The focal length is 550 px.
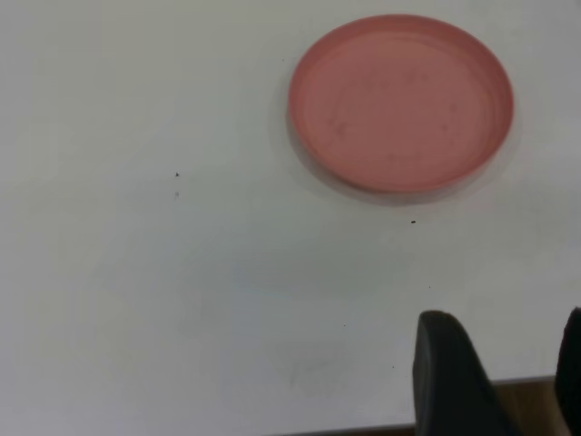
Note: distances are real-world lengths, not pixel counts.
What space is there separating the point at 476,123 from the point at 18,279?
0.410 meters

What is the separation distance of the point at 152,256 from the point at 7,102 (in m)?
0.217

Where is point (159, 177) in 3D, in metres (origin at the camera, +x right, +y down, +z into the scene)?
(-0.121, -0.042, 0.491)

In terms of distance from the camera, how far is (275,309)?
0.435 m

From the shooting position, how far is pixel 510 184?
0.488 meters

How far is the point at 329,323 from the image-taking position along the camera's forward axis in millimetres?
429

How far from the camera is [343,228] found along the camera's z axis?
0.468 meters

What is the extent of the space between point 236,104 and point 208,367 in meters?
0.245

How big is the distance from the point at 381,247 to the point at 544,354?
144 mm

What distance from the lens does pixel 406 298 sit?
0.439 m

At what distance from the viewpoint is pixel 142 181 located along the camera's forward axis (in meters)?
0.490

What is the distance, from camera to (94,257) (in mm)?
456

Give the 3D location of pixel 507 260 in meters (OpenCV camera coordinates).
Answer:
(0.171, 0.029, 0.454)

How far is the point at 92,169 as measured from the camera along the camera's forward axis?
1.623ft

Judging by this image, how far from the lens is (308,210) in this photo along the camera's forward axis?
47.6 centimetres

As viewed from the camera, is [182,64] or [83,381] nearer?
[83,381]

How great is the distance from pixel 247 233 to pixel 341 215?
3.22 inches

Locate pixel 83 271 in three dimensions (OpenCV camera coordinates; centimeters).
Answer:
(-17.2, 3.8, 45.1)

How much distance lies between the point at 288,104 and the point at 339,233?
0.456 feet
